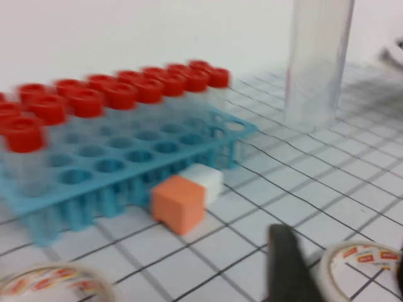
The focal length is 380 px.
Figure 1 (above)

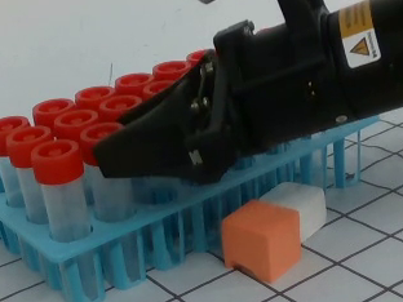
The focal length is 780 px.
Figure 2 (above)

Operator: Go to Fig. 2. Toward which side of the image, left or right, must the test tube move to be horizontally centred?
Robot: Right.
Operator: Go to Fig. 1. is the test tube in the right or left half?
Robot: Left.
